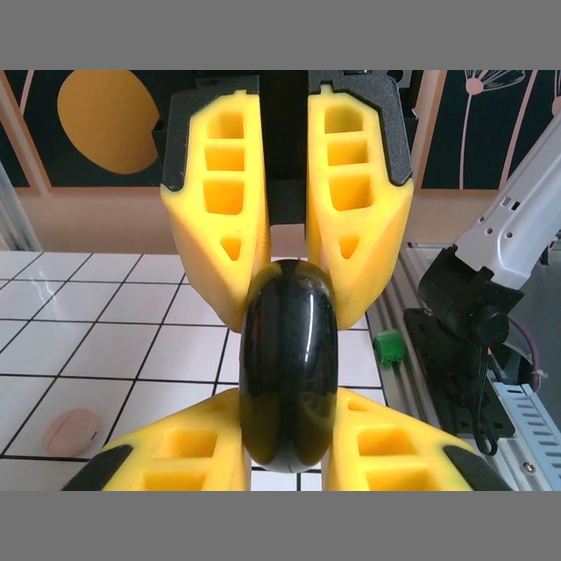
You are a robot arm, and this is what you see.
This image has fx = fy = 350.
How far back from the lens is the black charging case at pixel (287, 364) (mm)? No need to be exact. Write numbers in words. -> Sixty-two millimetres
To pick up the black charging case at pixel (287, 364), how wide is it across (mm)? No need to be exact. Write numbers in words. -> Nineteen millimetres
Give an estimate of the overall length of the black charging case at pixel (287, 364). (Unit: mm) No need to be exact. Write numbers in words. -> Forty-three millimetres
